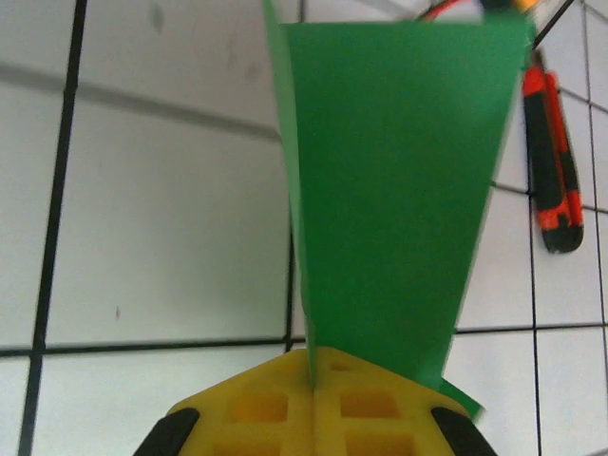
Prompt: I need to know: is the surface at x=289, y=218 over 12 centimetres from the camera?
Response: yes

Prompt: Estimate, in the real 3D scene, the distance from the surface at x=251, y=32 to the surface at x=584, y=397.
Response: 36.0 centimetres

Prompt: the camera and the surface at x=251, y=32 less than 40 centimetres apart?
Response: yes

